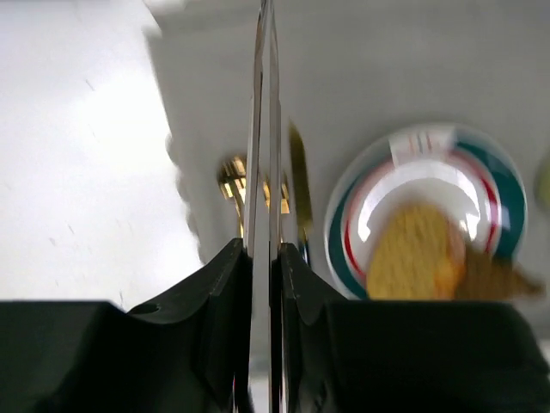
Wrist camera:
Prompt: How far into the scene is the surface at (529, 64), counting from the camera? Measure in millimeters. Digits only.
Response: 302

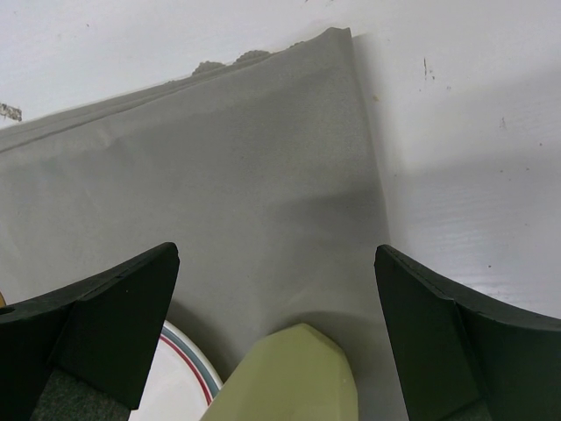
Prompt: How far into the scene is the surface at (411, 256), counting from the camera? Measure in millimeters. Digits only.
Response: 223

